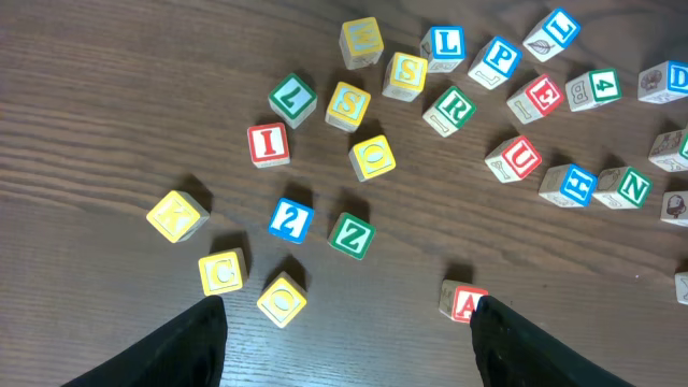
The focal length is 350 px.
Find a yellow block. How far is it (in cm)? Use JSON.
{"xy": [223, 264], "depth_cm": 27.2}
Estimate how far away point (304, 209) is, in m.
0.282
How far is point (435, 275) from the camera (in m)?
0.324
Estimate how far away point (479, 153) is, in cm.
33.6
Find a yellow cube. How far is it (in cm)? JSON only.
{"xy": [283, 299], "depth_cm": 27.7}
